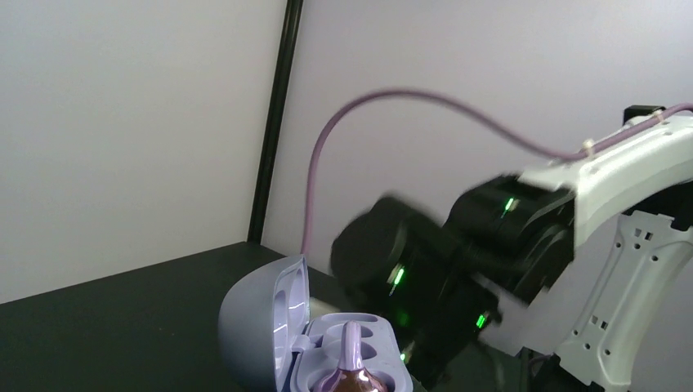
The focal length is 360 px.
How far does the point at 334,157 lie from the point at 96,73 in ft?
1.608

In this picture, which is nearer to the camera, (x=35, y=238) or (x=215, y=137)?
(x=35, y=238)

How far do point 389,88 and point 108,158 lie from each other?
1.849 ft

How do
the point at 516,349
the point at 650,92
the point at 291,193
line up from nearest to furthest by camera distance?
the point at 650,92 → the point at 516,349 → the point at 291,193

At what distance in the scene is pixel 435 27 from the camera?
2.399 feet

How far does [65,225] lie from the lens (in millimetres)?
575

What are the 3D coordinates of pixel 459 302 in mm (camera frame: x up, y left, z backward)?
(-69, -73, -235)

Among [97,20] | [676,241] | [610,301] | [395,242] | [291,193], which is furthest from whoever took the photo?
[291,193]

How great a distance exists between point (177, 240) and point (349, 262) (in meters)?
0.687

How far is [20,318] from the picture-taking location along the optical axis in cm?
50.3

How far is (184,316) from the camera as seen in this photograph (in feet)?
1.935

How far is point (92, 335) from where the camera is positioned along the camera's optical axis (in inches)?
19.79

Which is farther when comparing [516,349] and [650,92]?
[516,349]

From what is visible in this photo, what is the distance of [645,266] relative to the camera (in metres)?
0.357

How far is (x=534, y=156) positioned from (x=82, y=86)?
2.545 ft

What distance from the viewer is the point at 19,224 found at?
1.705ft

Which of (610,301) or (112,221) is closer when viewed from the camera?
(610,301)

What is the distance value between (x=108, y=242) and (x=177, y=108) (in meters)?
0.281

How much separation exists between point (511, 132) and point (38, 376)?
0.807 metres

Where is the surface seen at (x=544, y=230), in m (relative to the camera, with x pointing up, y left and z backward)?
(-0.021, -0.128, -0.232)

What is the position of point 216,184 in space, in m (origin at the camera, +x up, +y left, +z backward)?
(0.035, 0.313, -0.838)

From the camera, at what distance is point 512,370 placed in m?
0.642

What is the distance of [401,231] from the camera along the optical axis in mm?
206
